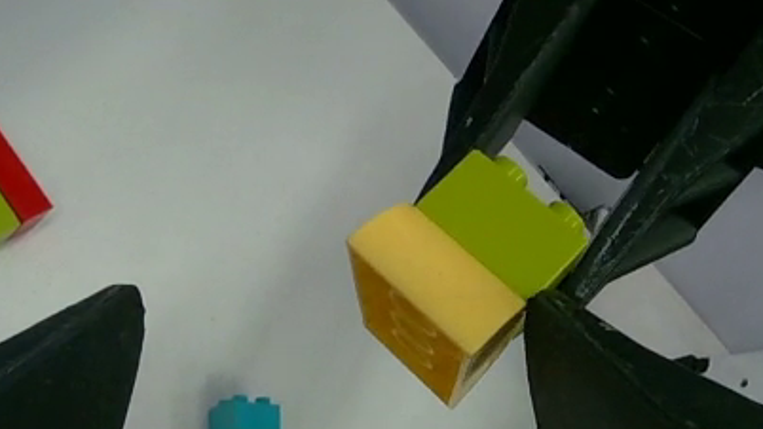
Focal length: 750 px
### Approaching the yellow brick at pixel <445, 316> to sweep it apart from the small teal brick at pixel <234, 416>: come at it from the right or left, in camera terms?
left

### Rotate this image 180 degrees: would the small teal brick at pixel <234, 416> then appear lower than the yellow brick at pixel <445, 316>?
no

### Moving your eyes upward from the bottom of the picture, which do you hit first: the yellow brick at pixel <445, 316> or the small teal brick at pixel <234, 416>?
the small teal brick

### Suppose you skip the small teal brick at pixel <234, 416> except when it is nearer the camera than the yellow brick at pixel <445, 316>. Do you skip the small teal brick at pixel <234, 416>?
yes

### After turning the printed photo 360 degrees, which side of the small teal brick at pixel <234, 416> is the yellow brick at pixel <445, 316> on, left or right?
right

